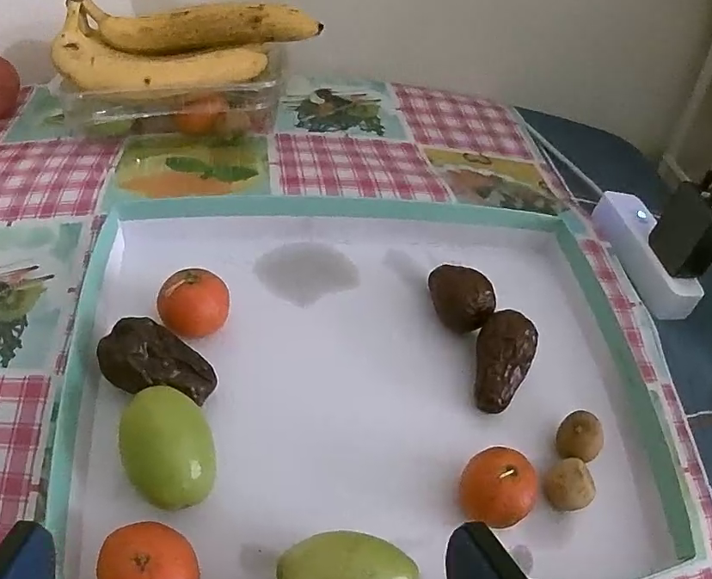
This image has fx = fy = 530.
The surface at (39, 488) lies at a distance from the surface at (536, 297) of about twelve inches.
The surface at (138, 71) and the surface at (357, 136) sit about seven inches from each other.
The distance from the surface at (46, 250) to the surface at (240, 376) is six inches.
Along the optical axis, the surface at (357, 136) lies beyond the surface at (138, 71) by four inches.
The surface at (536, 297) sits thirteen inches from the camera.
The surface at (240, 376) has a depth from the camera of ten inches.
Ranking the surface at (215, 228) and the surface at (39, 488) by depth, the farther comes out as the surface at (215, 228).
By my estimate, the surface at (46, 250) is eleven inches from the camera.
